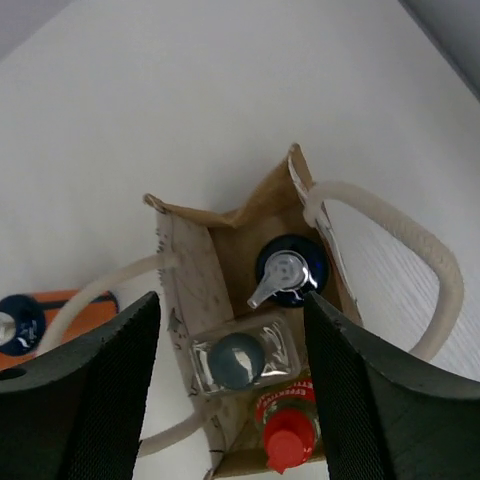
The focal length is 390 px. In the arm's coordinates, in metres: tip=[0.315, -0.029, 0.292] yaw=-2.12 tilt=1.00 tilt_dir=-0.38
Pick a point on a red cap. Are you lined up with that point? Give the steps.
Red cap: at (290, 432)
Going straight down, the gripper lands at: (276, 291)
Offset right in the picture ≈ 0.013 m
Offset up in the picture ≈ -0.079 m
Picture right, in the arm's axes = (cos(yaw), sin(yaw)) = (cos(-2.12), sin(-2.12)) = (-0.522, -0.853)
Picture up, in the arm's axes = (-sin(yaw), cos(yaw)) = (0.853, -0.522)
Move = offset right × picture right + offset up × picture up = 0.013 × (-0.522, -0.853) + (-0.079) × (0.853, -0.522) = (-0.074, 0.030) m
Target = tip + move = (0.315, -0.029) + (-0.074, 0.030) = (0.241, 0.001) m
Distance to move = √((-0.074)² + 0.030²) = 0.080 m
Lined up (within 0.02 m)? 0.080 ≥ 0.02, so no
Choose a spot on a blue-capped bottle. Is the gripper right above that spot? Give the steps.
Blue-capped bottle: at (292, 265)
Going straight down, the gripper lands at: (276, 291)
Offset right in the picture ≈ 0.011 m
Offset up in the picture ≈ 0.017 m
Picture right, in the arm's axes = (cos(yaw), sin(yaw)) = (cos(-2.12), sin(-2.12)) = (-0.522, -0.853)
Picture up, in the arm's axes = (-sin(yaw), cos(yaw)) = (0.853, -0.522)
Move = offset right × picture right + offset up × picture up = 0.011 × (-0.522, -0.853) + 0.017 × (0.853, -0.522) = (0.009, -0.018) m
Target = tip + move = (0.315, -0.029) + (0.009, -0.018) = (0.324, -0.047) m
Distance to move = √(0.009² + (-0.018)²) = 0.02012 m
Lined up (within 0.02 m)? 0.02012 ≥ 0.02, so no
